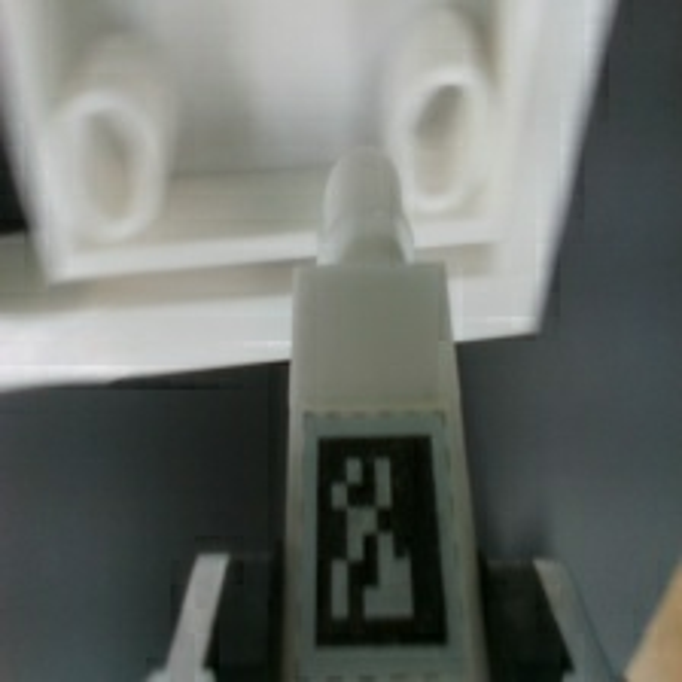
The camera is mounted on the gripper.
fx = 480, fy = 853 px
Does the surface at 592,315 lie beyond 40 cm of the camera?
No.
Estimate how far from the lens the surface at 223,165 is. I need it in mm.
Approximately 195 mm.
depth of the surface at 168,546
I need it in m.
Approximately 0.296 m.
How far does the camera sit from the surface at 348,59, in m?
Approximately 0.180 m.
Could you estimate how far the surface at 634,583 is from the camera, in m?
Approximately 0.350 m.
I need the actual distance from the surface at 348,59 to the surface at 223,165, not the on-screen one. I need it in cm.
Approximately 5.6 cm.
